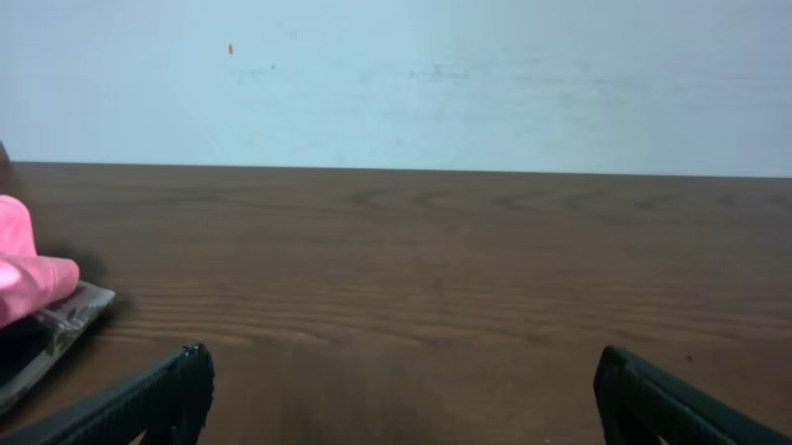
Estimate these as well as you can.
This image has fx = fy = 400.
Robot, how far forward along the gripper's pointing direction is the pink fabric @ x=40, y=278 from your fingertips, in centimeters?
13.2 centimeters

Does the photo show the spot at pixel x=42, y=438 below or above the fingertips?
Below

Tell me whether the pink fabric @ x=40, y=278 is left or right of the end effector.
Left

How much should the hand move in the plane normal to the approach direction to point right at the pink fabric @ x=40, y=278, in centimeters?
Left: 21.9 centimeters, then down: 6.5 centimeters

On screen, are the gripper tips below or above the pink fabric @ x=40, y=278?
Below

